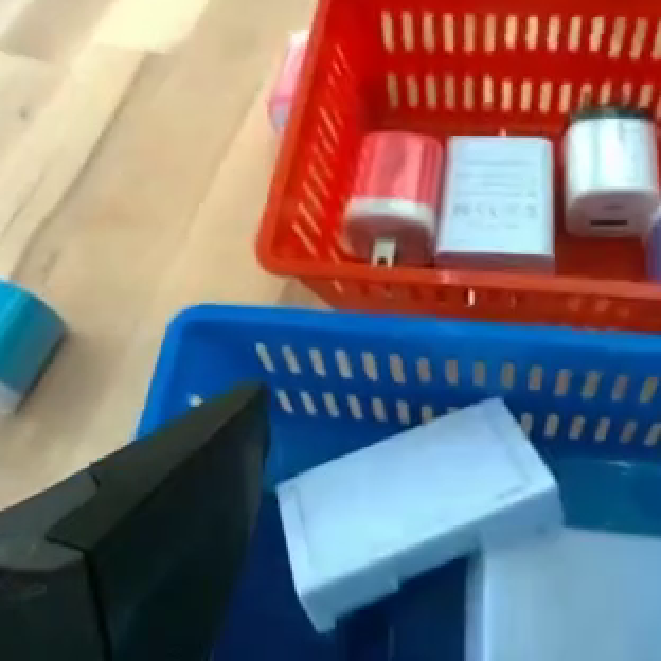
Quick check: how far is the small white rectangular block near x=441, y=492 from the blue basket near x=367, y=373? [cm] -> about 3.8 centimetres
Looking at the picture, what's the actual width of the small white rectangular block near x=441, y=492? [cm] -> about 3.1 centimetres
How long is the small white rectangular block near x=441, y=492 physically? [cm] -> about 6.0 centimetres
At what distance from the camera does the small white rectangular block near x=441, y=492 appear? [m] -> about 0.155 metres
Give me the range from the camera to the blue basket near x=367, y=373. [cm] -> about 17.9 centimetres
